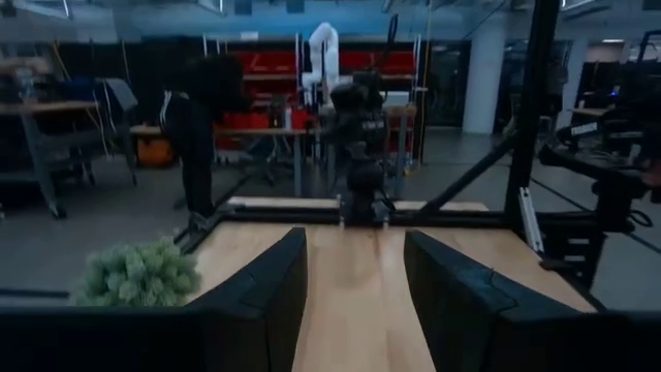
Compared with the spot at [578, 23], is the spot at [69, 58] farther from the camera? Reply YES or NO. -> NO
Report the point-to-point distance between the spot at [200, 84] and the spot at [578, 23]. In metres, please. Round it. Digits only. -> 5.7
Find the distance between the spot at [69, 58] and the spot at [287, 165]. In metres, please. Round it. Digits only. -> 2.7
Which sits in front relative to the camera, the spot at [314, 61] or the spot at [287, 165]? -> spot at [314, 61]
